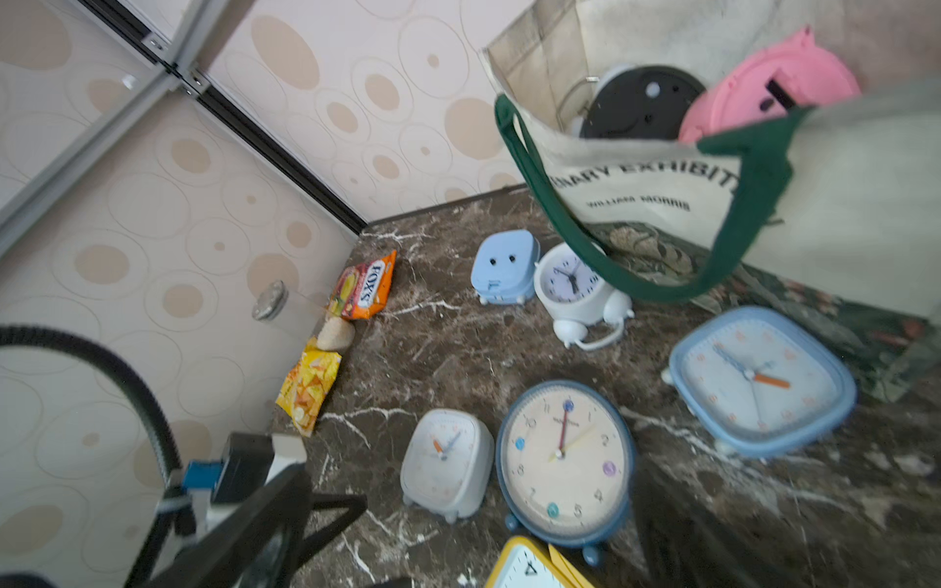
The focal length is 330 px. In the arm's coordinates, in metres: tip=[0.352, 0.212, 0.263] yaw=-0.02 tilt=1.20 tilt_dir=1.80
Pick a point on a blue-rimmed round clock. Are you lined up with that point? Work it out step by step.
Blue-rimmed round clock: pixel (566, 456)
Where the gripper would land, going straight down: (641, 538)
Gap right in the image ≈ -0.040 m
Gap up in the image ≈ 0.055 m
Image right, in the arm's axes = (cos(yaw), sin(yaw)) = (cos(-0.02), sin(-0.02)) = (1.000, -0.020)
Image up, in the arm's axes = (-sin(yaw), cos(yaw)) = (0.020, 1.000)
Move = gap right × image right + gap up × image up = -0.040 × (1.000, -0.020) + 0.055 × (0.020, 1.000) = (-0.039, 0.056) m
Goal = tip + move = (0.352, 0.212) + (-0.039, 0.056) = (0.313, 0.268) m
Distance to move = √((-0.039)² + 0.056²) = 0.068 m
Lined up (within 0.02 m)? 0.068 ≥ 0.02, so no
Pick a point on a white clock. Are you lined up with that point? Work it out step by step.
White clock: pixel (580, 299)
Where the gripper would land, going straight down: (641, 538)
Gap right in the image ≈ 0.002 m
Gap up in the image ≈ 0.199 m
Image right, in the arm's axes = (cos(yaw), sin(yaw)) = (cos(-0.02), sin(-0.02)) = (1.000, -0.020)
Image up, in the arm's axes = (-sin(yaw), cos(yaw)) = (0.020, 1.000)
Move = gap right × image right + gap up × image up = 0.002 × (1.000, -0.020) + 0.199 × (0.020, 1.000) = (0.006, 0.199) m
Goal = tip + move = (0.352, 0.212) + (0.006, 0.199) = (0.358, 0.411) m
Distance to move = √(0.006² + 0.199²) = 0.199 m
Lined up (within 0.02 m)? 0.199 ≥ 0.02, so no
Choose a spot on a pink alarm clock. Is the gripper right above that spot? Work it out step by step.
Pink alarm clock: pixel (792, 74)
Where the gripper would land, going straight down: (641, 538)
Gap right in the image ≈ 0.193 m
Gap up in the image ≈ 0.235 m
Image right, in the arm's axes = (cos(yaw), sin(yaw)) = (cos(-0.02), sin(-0.02)) = (1.000, -0.020)
Image up, in the arm's axes = (-sin(yaw), cos(yaw)) = (0.020, 1.000)
Move = gap right × image right + gap up × image up = 0.193 × (1.000, -0.020) + 0.235 × (0.020, 1.000) = (0.198, 0.231) m
Goal = tip + move = (0.352, 0.212) + (0.198, 0.231) = (0.550, 0.443) m
Distance to move = √(0.198² + 0.231²) = 0.304 m
Lined up (within 0.02 m)? 0.304 ≥ 0.02, so no
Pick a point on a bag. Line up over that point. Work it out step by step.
Bag: pixel (785, 215)
Where the gripper would land, going straight down: (641, 538)
Gap right in the image ≈ 0.138 m
Gap up in the image ≈ 0.123 m
Image right, in the arm's axes = (cos(yaw), sin(yaw)) = (cos(-0.02), sin(-0.02)) = (1.000, -0.020)
Image up, in the arm's axes = (-sin(yaw), cos(yaw)) = (0.020, 1.000)
Move = gap right × image right + gap up × image up = 0.138 × (1.000, -0.020) + 0.123 × (0.020, 1.000) = (0.140, 0.120) m
Goal = tip + move = (0.352, 0.212) + (0.140, 0.120) = (0.492, 0.332) m
Distance to move = √(0.140² + 0.120²) = 0.184 m
Lined up already (within 0.02 m)? 0.184 ≥ 0.02, so no
